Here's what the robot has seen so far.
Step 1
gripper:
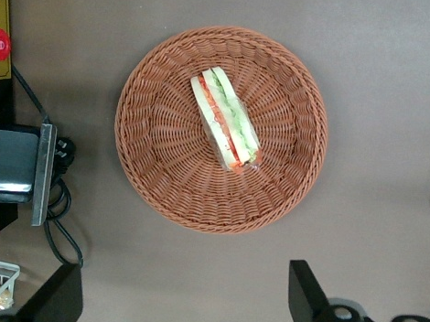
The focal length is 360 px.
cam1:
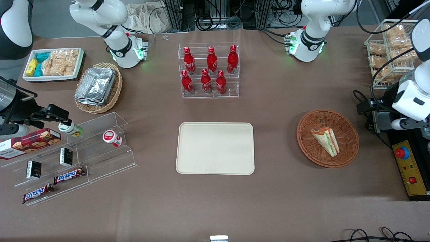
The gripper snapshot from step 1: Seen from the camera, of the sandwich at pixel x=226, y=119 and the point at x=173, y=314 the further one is the point at x=173, y=314.
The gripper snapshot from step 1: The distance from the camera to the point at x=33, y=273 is 652 millimetres.
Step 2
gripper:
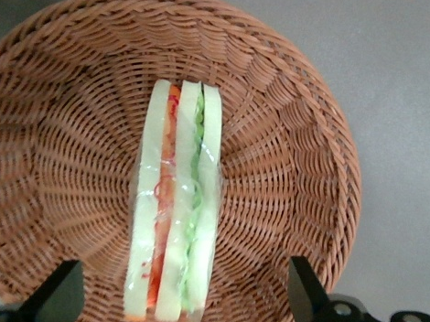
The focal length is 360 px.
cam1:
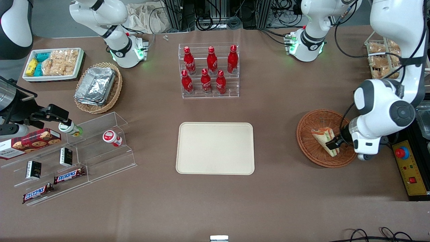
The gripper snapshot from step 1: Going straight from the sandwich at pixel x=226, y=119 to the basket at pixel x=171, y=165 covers 152 millimetres.
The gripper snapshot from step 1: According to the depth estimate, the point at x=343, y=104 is 516 millimetres from the camera.
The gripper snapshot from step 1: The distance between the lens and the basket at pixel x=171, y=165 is 556 millimetres.
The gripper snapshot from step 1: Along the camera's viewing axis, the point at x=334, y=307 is 108 millimetres out.
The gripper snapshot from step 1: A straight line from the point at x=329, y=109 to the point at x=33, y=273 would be 577 millimetres long.
